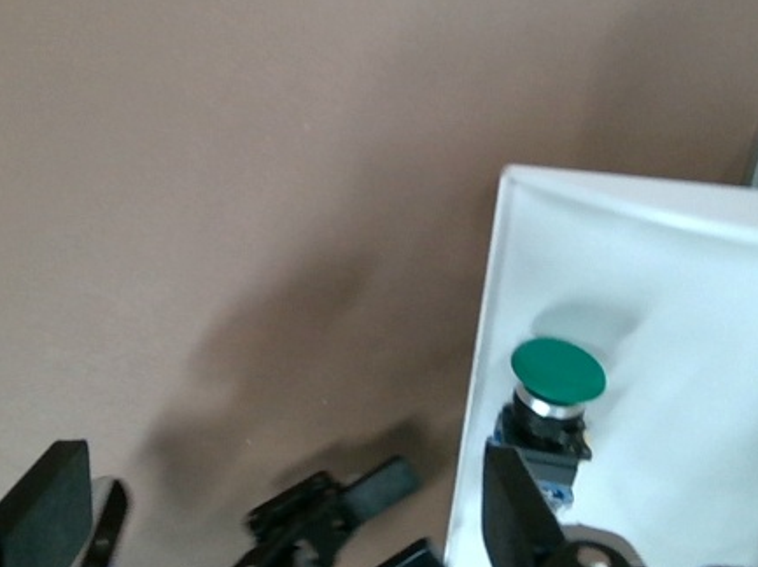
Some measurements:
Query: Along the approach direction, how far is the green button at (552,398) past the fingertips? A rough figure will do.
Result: 10 centimeters.
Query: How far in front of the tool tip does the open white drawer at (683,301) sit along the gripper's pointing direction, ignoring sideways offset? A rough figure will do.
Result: 10 centimeters.
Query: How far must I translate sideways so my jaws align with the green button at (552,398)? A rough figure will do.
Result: Right: 10 centimeters.
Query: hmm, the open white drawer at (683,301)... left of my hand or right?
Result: Right.
